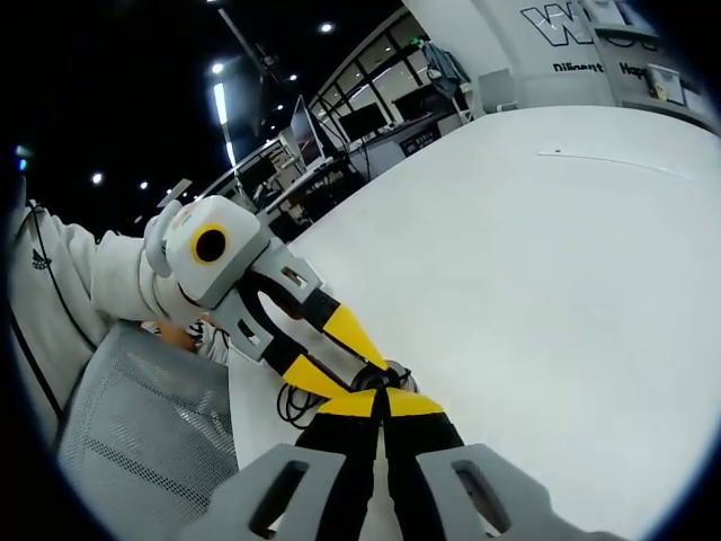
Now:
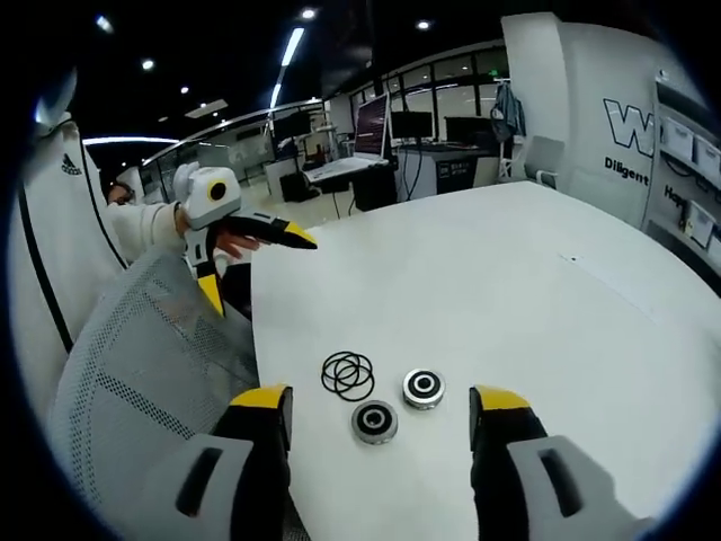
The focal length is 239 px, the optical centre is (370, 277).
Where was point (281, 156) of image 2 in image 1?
[261, 205]
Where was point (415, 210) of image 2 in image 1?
[374, 189]
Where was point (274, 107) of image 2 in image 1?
[236, 165]
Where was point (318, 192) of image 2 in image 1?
[308, 222]
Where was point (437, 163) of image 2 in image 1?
[401, 145]
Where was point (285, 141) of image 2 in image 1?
[258, 189]
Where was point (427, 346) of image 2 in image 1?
[395, 328]
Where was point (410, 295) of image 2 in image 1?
[371, 274]
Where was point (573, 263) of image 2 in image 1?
[559, 154]
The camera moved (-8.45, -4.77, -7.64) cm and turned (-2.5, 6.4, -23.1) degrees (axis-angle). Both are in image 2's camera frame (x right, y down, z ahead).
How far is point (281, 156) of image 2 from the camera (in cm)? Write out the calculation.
Match in image 1: (261, 205)
Lens distortion: too large to triangulate
Depth by eye ≈ 333.1 cm
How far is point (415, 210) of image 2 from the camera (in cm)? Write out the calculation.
Match in image 1: (374, 189)
Lens distortion: small
With the camera's turn undone = (374, 189) rotated by (2.5, -6.4, 23.1) degrees = (385, 181)
Disparity in x = 385 - 415 = -30 px
Pixels from centre = 385 - 370 = 15 px
Depth = (focal length · move right - pixels from centre · move ahead) / disparity = (239 · (-8.45) - 15 · (-7.64)) / (-30) = (-2019.55 - (-114.6)) / (-30) = -1904.95 / (-30) = 63.5 cm
